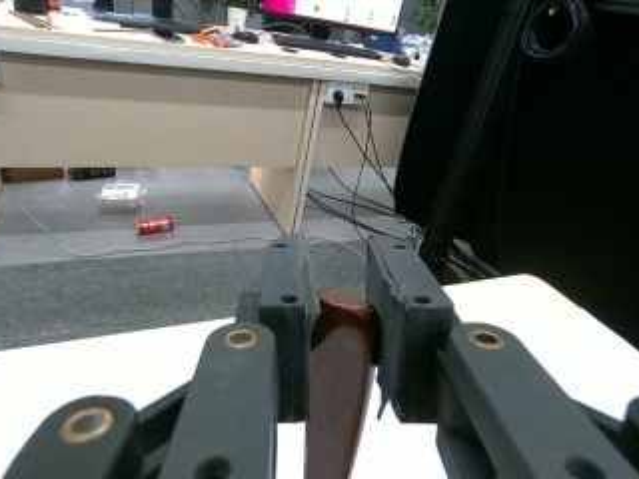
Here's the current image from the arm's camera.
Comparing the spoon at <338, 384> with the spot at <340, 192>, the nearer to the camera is the spoon at <338, 384>.
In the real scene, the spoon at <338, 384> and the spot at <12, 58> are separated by 1.468 metres, point to point.
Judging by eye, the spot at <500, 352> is 0.068 metres from the camera.
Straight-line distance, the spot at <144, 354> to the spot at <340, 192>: 2.037 metres.
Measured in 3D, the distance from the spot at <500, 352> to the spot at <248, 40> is 1.700 metres.
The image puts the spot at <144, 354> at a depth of 0.410 metres.
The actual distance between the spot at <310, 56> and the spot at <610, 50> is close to 0.897 metres.
